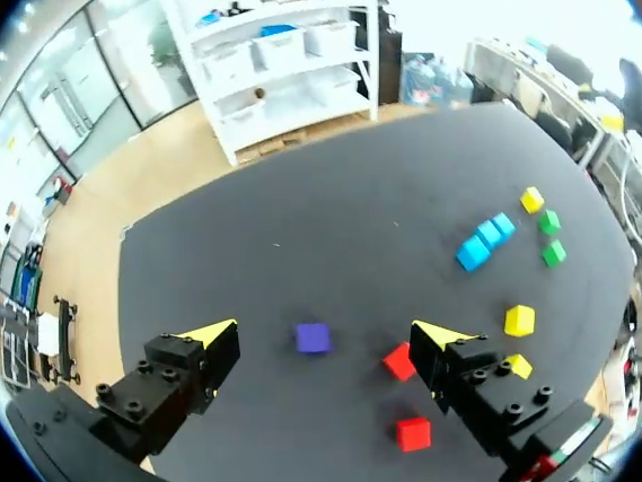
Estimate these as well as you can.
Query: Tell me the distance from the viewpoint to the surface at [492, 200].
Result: ~33 centimetres.
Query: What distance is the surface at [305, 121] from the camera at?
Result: ~147 centimetres.
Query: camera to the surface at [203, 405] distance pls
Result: ~6 centimetres.
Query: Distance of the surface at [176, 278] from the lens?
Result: ~31 centimetres.
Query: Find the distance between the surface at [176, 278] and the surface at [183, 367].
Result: ~30 centimetres.
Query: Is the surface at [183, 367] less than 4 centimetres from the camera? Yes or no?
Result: No.
